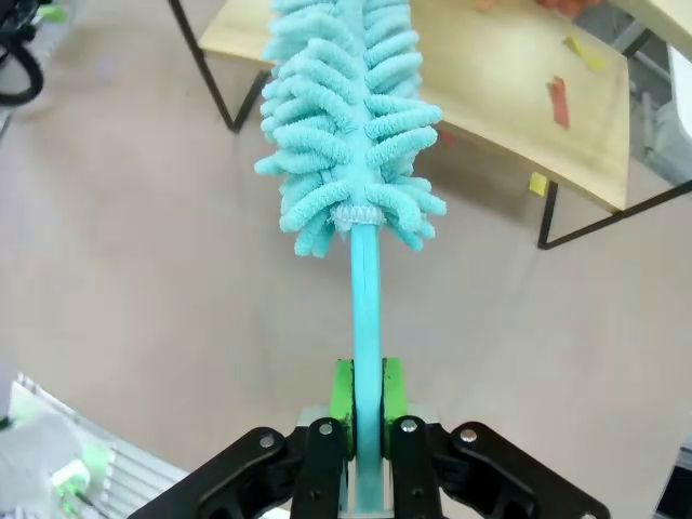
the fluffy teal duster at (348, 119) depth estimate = 5 inches
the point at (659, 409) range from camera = 16 inches
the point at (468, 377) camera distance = 16 inches
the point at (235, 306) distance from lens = 16 inches
